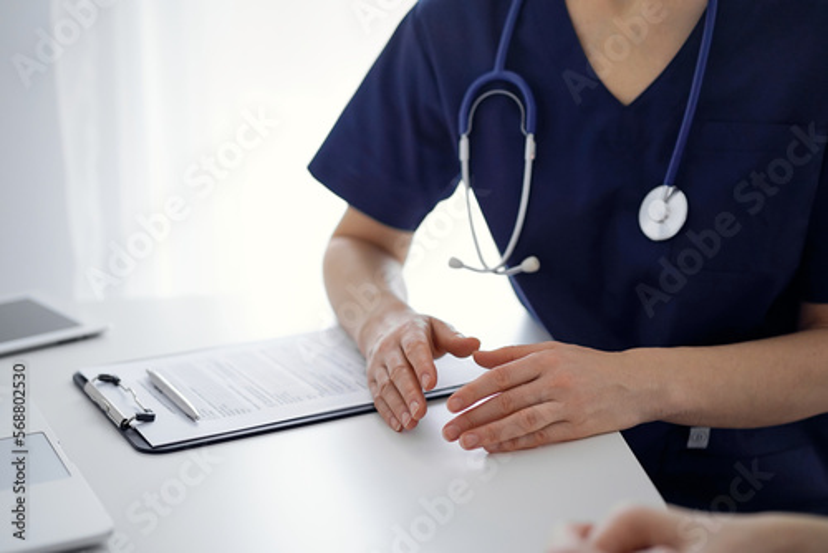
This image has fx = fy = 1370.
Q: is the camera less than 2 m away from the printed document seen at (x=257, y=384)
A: yes
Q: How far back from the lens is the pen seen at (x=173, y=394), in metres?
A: Somewhere near 1.034 m.
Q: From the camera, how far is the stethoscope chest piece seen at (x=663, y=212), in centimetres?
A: 112.6 cm or so.
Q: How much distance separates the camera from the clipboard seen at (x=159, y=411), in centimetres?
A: Its depth is about 102.0 cm.
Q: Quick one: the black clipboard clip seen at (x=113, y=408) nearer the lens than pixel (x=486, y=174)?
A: yes
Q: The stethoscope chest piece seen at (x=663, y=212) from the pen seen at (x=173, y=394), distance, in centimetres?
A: They're about 42.2 cm apart.
